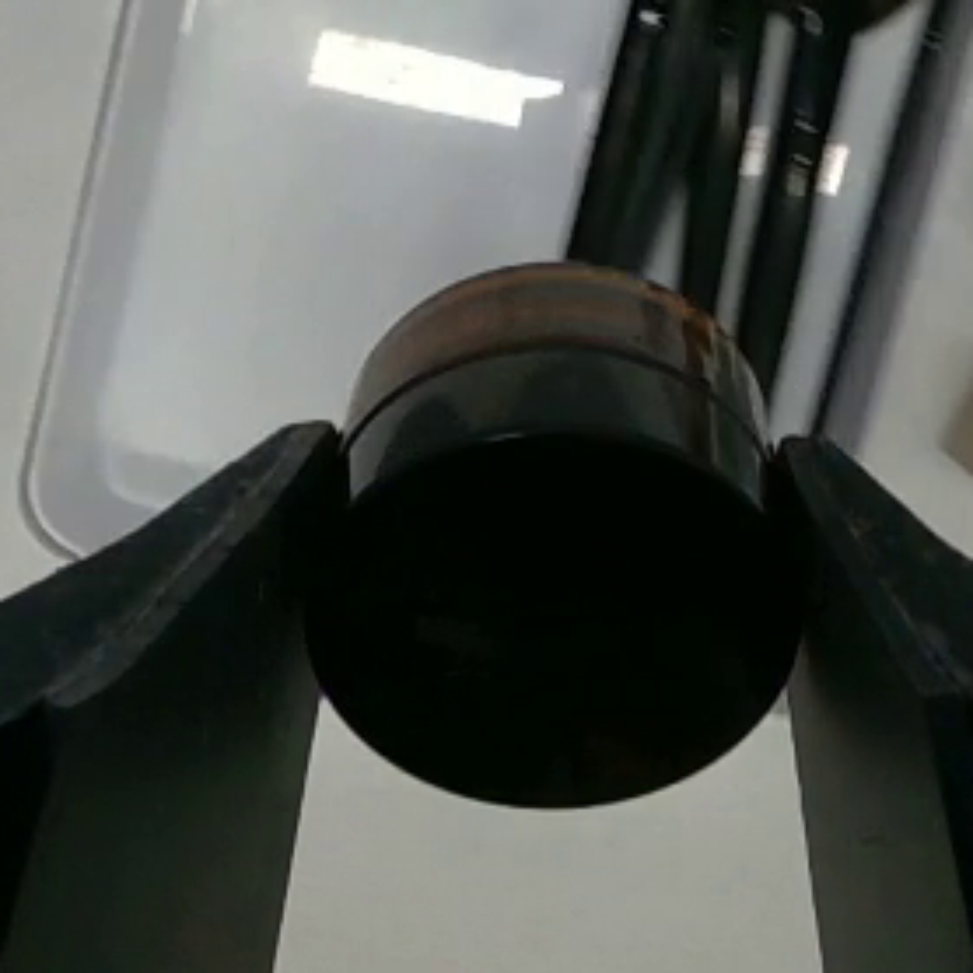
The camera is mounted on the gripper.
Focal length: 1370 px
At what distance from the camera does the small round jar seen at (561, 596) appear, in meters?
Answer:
0.120 m
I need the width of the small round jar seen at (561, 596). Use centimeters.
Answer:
4.0 cm
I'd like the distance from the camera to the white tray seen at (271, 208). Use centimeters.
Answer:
34.3 cm
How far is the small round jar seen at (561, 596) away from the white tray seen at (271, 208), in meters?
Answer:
0.242 m
